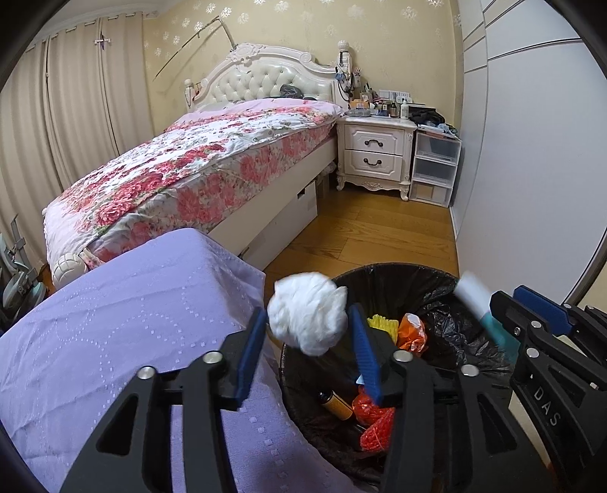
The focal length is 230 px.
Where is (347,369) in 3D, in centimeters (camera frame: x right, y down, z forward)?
(5.5, 15.5, 28.7)

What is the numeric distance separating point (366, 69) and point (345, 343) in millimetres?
1974

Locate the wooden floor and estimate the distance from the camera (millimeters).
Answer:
(364,235), 1286 millimeters

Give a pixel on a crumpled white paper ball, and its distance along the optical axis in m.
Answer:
(307, 312), 0.103 m

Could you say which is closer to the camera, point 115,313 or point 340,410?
point 115,313

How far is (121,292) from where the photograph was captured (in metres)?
0.199

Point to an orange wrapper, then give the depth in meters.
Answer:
(413,332), 0.294 meters

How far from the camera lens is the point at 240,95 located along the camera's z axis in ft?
5.913

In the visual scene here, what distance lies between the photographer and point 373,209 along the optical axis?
149.8 cm

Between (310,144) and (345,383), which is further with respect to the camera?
(310,144)

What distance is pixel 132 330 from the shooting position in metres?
0.161

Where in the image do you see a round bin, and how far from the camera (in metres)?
[448,288], 0.280 metres

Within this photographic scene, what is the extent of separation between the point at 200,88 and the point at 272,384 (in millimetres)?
2896

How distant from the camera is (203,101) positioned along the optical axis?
1987 mm

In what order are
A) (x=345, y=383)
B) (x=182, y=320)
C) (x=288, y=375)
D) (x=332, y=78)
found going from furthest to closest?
(x=332, y=78) → (x=345, y=383) → (x=288, y=375) → (x=182, y=320)

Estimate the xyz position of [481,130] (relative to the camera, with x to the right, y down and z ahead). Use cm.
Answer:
(84.9, -60.7, 76.8)

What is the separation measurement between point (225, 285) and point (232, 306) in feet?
0.121

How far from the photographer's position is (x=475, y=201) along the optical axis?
879 mm

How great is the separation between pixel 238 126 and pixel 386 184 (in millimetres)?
1061

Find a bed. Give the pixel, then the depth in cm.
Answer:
(197,159), 61.7 cm

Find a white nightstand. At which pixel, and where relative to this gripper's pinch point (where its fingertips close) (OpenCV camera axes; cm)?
(375, 151), offset (46.1, -73.3, 128.4)

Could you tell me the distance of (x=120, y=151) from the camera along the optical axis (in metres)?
1.889

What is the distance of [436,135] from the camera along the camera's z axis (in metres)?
1.200
